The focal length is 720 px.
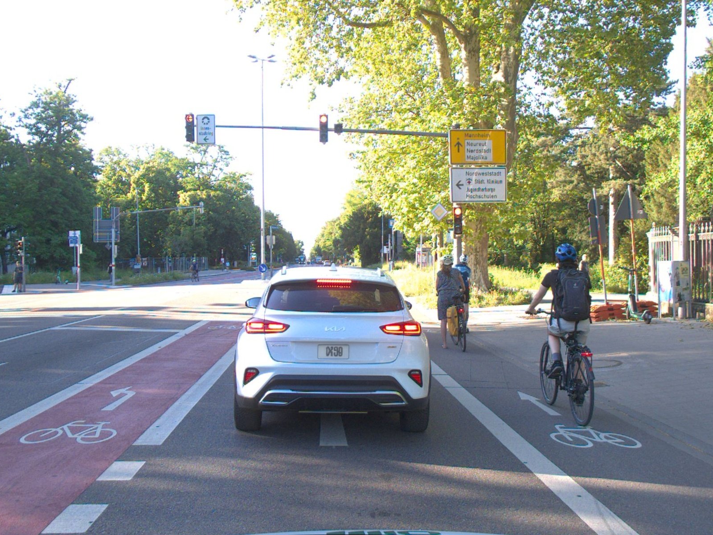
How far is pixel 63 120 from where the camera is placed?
61262mm

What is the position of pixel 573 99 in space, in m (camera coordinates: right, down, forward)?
(6.54, -4.82, 21.78)

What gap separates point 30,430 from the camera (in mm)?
6599

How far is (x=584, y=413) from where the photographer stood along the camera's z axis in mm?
7421

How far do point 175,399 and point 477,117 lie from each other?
1993cm

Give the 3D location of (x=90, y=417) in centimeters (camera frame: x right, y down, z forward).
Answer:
(-264, 141, 711)

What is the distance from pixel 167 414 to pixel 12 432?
1.43 metres

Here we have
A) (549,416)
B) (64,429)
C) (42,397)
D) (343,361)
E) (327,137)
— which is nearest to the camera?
(343,361)

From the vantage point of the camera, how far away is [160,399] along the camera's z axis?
8.09 metres

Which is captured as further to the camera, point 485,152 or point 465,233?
point 465,233

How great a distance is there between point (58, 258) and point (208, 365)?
183 ft

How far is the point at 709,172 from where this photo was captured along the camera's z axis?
55.0 feet

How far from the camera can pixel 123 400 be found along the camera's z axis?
26.5ft

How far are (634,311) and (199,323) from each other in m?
10.3

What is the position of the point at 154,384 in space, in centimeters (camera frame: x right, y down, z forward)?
(-255, 140, 905)

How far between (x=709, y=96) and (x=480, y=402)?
1218 cm

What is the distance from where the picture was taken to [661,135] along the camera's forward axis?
18356 mm

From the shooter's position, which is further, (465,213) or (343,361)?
(465,213)

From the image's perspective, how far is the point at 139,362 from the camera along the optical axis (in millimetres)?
11175

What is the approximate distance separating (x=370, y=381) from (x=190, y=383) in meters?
3.91

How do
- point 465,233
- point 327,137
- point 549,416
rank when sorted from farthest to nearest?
point 465,233 → point 327,137 → point 549,416

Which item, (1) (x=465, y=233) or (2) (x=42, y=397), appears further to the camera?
(1) (x=465, y=233)

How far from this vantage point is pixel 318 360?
19.9ft
